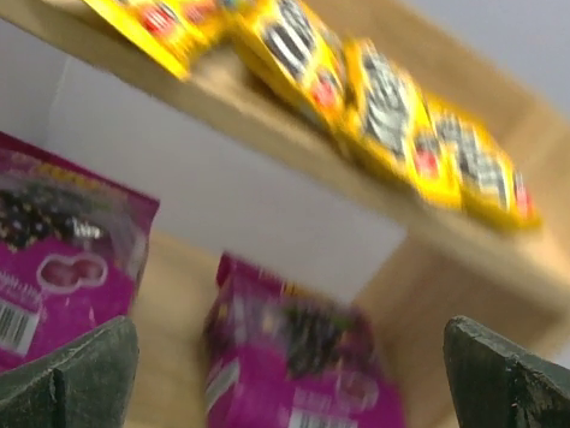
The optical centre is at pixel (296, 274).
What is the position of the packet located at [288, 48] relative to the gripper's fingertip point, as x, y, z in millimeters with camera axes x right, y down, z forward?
(-2, -111, 71)
